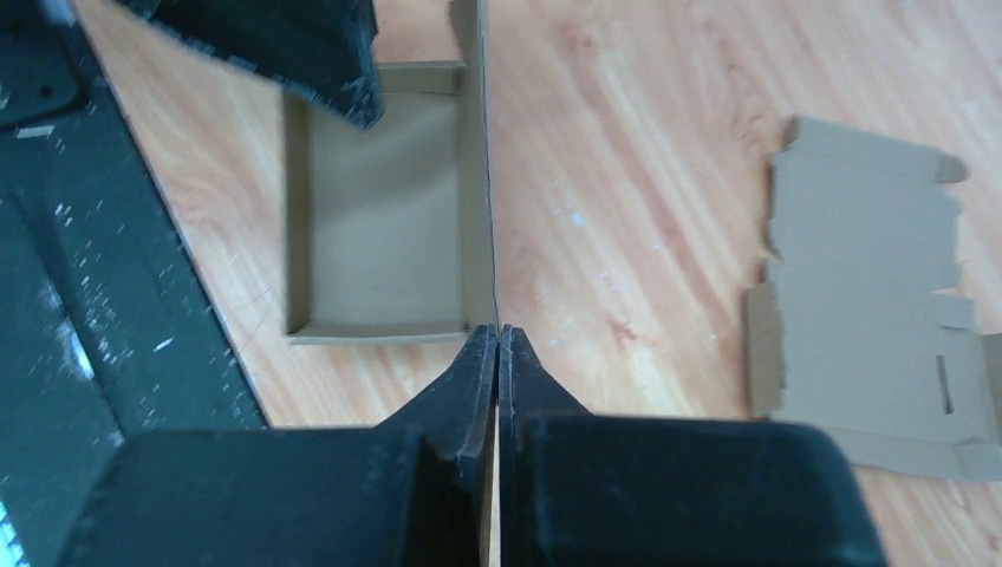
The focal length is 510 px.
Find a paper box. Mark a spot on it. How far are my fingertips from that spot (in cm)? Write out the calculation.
Where the fingertips would meet: pixel (475, 342), depth ~ 14.9 cm
Paper box: pixel (874, 366), depth ~ 33.6 cm
Forward = object depth - fingertip depth = 33.6 - 14.9 = 18.7 cm
Right of the fingertips ~ 26.0 cm
Down from the fingertips ~ 4.0 cm
Distance = sqrt(forward**2 + right**2 + down**2) = sqrt(18.7**2 + 26.0**2 + 4.0**2) = 32.3 cm
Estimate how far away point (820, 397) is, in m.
0.322
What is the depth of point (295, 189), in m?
0.262
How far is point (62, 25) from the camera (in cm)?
28.2
